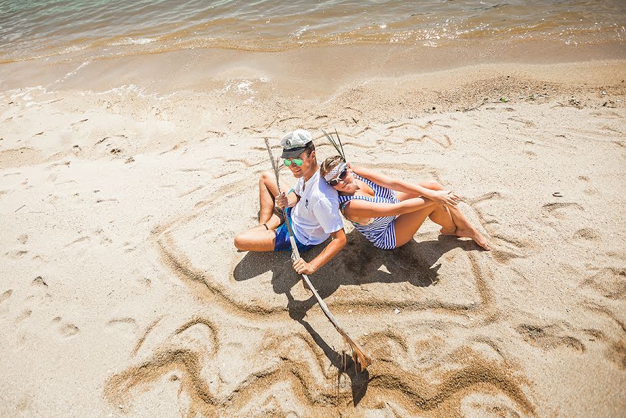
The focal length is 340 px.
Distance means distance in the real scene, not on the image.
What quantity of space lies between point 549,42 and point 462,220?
5.62 m

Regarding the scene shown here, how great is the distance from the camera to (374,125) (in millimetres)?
4806

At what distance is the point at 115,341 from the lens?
2.58 metres

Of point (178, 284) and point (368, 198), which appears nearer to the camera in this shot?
point (368, 198)

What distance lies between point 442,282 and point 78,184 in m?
4.24

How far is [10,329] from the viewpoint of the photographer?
271 centimetres

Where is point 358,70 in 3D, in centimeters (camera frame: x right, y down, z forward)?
(83, -254, 623)

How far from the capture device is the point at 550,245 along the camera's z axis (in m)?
2.90

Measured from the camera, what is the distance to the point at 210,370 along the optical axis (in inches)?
93.9

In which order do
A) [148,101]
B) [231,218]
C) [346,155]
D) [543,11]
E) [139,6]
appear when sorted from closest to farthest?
[231,218]
[346,155]
[148,101]
[543,11]
[139,6]

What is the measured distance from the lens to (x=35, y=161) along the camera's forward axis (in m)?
4.83

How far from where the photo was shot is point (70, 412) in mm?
2246

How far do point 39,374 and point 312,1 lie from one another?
31.0 ft

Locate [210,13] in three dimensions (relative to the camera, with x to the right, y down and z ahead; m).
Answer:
(-2.74, -5.24, 9.06)

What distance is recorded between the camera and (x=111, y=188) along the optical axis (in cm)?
403

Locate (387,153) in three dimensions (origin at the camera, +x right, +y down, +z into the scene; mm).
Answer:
(917, -685, 4179)

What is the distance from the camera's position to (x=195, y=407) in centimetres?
223

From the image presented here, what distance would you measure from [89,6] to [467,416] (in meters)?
14.2

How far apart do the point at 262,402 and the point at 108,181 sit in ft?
11.0

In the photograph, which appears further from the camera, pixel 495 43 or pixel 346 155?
pixel 495 43

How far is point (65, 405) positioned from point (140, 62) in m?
7.12

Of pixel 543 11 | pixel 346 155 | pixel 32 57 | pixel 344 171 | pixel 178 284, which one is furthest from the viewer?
pixel 32 57

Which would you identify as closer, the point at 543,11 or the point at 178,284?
the point at 178,284
